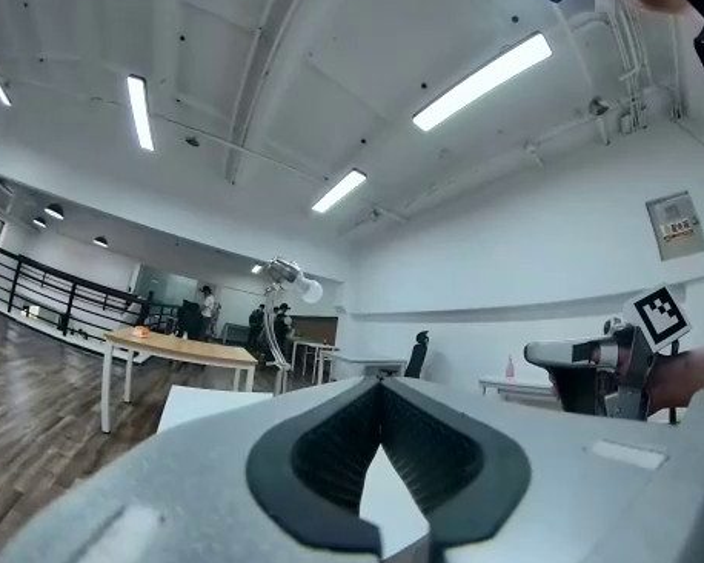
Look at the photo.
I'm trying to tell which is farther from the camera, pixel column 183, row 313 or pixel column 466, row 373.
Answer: Pixel column 183, row 313.
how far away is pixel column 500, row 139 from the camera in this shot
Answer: 2.01 meters.
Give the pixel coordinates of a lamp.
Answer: column 283, row 276
